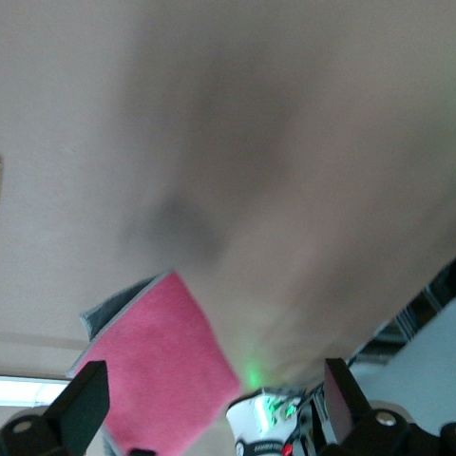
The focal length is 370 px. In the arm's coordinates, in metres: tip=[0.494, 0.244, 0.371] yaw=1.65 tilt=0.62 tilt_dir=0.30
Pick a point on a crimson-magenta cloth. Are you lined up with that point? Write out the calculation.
Crimson-magenta cloth: at (173, 380)
Where the gripper would land if lowered straight down: (179, 81)
Offset right in the image ≈ -0.045 m
Offset up in the image ≈ -0.221 m
Image right, in the arm's axes = (cos(yaw), sin(yaw)) = (cos(1.65), sin(1.65)) = (-0.079, 0.997)
Image up, in the arm's axes = (-sin(yaw), cos(yaw)) = (-0.997, -0.079)
Move = offset right * image right + offset up * image up = -0.045 * (-0.079, 0.997) + (-0.221) * (-0.997, -0.079) = (0.224, -0.027) m
Goal = tip + move = (0.494, 0.244) + (0.224, -0.027) = (0.718, 0.217) m
Length of the move = sqrt(0.224^2 + (-0.027)^2) = 0.226 m
Lined up (within 0.02 m)? 0.226 >= 0.02, so no
